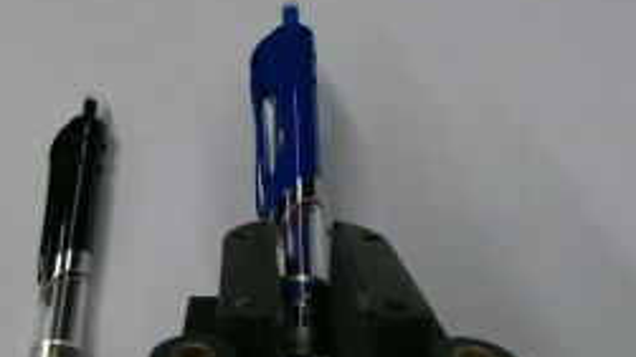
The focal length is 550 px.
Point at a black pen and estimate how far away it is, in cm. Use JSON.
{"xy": [67, 251], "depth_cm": 14.2}
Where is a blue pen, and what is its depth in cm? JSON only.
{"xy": [287, 137], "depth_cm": 10.9}
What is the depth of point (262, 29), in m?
0.180
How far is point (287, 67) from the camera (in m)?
0.120
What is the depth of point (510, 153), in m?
0.147
